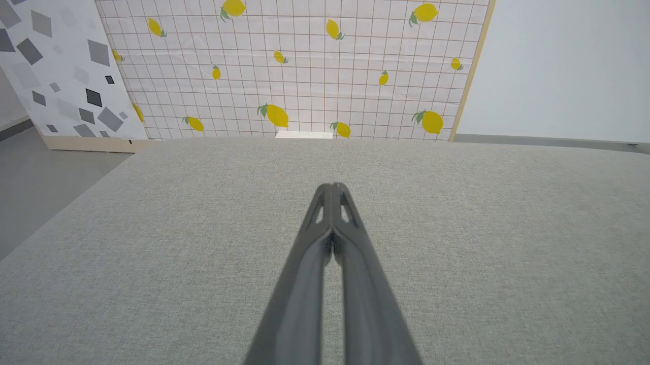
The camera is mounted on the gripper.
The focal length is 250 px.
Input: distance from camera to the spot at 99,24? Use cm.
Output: I'd estimate 76.8 cm.
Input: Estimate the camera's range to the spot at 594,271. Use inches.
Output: The camera is 8.6 in from the spot at 594,271.
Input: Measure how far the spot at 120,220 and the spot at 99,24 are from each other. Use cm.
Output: My estimate is 88.8 cm.
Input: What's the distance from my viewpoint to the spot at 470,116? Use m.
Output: That's 1.070 m.
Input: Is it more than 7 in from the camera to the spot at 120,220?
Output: Yes
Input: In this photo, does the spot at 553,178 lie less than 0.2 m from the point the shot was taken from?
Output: No
